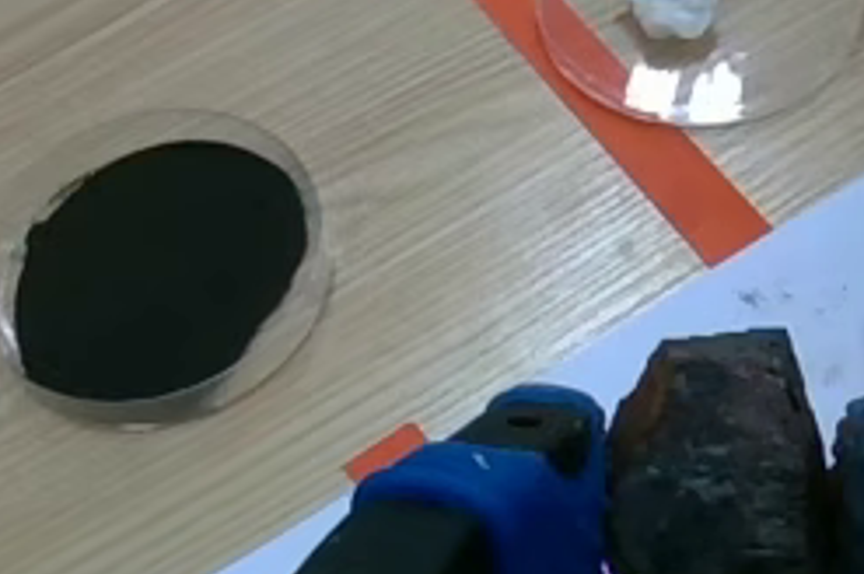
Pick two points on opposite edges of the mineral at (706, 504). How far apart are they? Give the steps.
Physical span ≈ 2.3 cm
Opposite edges: (605, 511), (832, 497)
Span in pixels = sqrt((832 - 605)^2 + (511 - 497)^2) = 227 px
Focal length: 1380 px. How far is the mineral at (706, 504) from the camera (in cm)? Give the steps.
Distance from the camera = focal length * physical span / span in pixels = 1380 * 2.3 / 227 = 14.0 cm
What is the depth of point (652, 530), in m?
0.135
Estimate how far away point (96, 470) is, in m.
0.328
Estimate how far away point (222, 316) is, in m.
0.342
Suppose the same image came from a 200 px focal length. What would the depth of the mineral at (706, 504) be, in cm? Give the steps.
Distance from the camera = focal length * physical span / span in pixels = 200 * 2.3 / 227 = 2.0 cm
